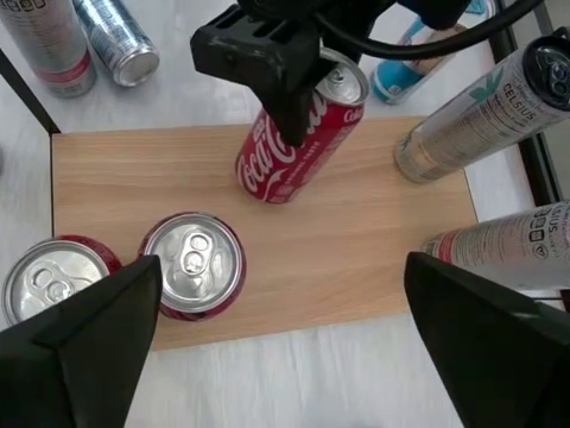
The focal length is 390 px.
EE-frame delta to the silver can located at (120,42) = Left 129 mm / up 80 mm / forward 300 mm.
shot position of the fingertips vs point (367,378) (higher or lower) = Higher.
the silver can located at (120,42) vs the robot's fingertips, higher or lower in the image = Higher.
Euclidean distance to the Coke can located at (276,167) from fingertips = 184 mm.
